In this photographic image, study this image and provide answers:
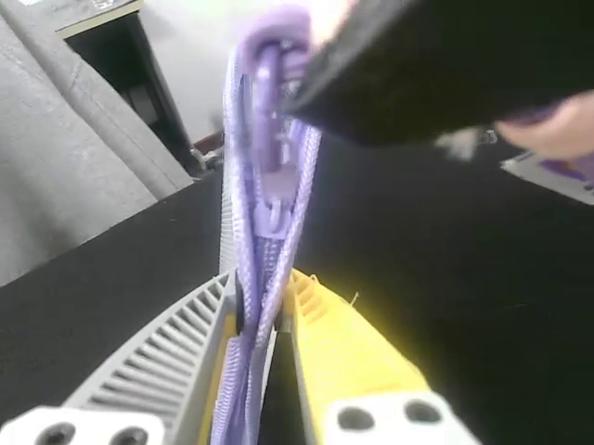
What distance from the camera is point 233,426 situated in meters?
0.13

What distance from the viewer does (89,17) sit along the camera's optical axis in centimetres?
146.9

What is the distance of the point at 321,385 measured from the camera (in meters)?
0.09

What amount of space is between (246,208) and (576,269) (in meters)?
0.29

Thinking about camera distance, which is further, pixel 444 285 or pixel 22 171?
pixel 22 171

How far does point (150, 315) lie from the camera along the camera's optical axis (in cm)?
38.4

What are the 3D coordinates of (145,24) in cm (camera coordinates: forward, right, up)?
(155.3, -52.1, 70.7)

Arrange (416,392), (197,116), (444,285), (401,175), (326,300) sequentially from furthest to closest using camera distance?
(197,116) > (401,175) > (444,285) > (326,300) > (416,392)

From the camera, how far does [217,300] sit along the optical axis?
11.3 cm

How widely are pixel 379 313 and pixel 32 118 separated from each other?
0.45 m

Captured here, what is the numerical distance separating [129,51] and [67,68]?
1.15m

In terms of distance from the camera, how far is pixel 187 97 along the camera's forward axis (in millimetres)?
1714

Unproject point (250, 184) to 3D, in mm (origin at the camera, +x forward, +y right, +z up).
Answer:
(128, -11, 10)

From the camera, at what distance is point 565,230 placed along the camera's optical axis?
1.109 feet

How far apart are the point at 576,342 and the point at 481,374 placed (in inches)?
2.47

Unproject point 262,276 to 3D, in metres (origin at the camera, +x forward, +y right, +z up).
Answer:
(0.123, -0.007, -0.017)

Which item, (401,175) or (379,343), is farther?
(401,175)

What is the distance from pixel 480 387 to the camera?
0.26 m

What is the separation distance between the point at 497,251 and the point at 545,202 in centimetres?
7.6

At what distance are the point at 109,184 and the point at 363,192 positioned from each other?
34.9 centimetres

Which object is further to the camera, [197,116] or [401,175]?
[197,116]

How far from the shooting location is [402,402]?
0.08m

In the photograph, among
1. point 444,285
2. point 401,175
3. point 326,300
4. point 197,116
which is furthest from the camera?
point 197,116
